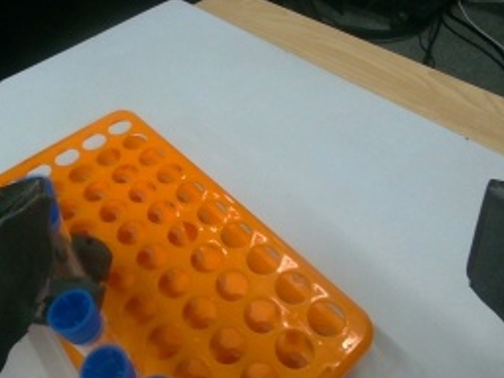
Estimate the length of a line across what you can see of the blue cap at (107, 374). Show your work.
True span ≈ 1.7 cm
Edges: (81, 374), (134, 374)
Span in the image = 134 - 81 = 53 px
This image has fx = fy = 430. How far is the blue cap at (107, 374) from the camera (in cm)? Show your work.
Distance = focal length · true span / span in the image = 430 · 1.7 / 53 = 13.8 cm
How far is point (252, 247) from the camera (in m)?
0.24
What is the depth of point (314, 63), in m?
0.47
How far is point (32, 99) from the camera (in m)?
0.45
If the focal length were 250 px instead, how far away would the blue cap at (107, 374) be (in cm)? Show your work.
Distance = focal length · true span / span in the image = 250 · 1.7 / 53 = 8.0 cm
